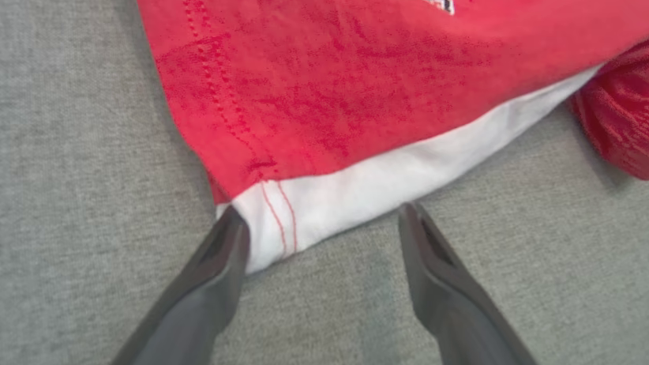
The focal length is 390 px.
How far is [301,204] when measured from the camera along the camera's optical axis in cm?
10.5

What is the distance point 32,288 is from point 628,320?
0.19 metres

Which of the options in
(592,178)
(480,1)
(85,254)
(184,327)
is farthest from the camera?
(592,178)

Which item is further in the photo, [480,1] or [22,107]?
[480,1]

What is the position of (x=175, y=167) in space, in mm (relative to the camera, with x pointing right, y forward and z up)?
(-41, 107, 4)

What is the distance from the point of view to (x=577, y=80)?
12.8 cm

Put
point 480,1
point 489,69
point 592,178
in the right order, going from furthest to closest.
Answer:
point 592,178 > point 480,1 > point 489,69

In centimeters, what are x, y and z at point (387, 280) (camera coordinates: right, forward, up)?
(1.9, 11.5, -2.9)

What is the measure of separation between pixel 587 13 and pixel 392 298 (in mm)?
110

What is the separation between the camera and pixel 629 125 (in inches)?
5.57

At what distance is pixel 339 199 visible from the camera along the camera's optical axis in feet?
0.36

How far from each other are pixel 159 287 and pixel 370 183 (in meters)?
0.06

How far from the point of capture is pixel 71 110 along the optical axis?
10.3 cm

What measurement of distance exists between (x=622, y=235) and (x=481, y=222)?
0.07 meters

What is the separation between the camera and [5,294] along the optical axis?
81 millimetres

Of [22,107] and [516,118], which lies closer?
[22,107]

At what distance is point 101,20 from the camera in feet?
0.39

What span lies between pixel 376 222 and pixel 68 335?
0.09 meters

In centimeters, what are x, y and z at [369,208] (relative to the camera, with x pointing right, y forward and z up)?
(1.3, 11.2, -0.8)

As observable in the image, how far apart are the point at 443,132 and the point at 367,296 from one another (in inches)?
2.09

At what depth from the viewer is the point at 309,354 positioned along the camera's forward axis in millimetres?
98

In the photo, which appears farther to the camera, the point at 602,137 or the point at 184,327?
the point at 602,137

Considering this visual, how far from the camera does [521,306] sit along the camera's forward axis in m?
0.12
